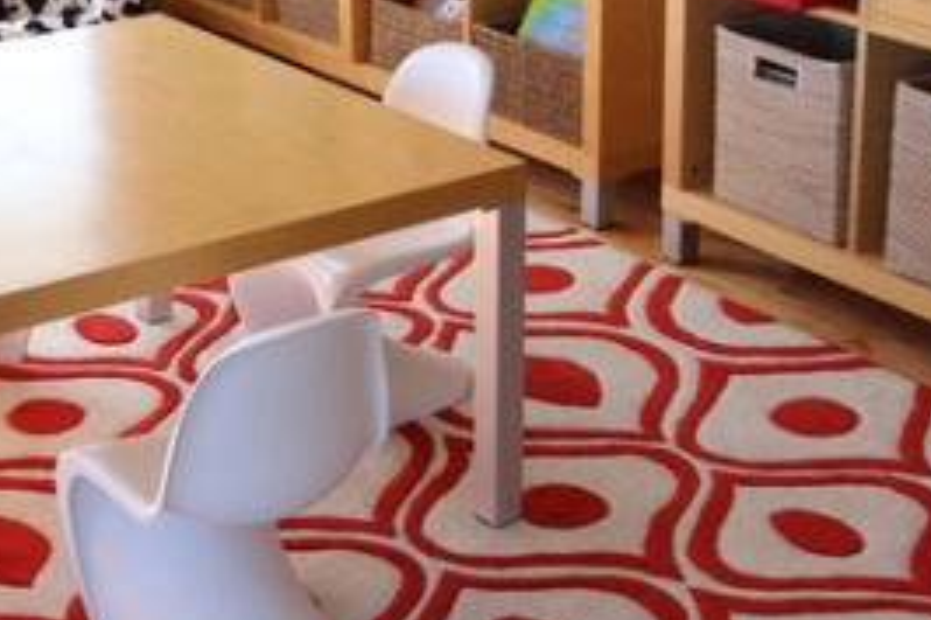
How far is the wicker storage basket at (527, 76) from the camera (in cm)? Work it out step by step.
Edges: (472, 27), (578, 143)
Real span ≈ 32.4 cm
Apparent span = √((578 - 472)² + (143 - 27)²) = 157 px
Focal length ≈ 2030 px
Depth = focal length × real span / apparent span = 2030 × 32.4 / 157 = 418.9 cm
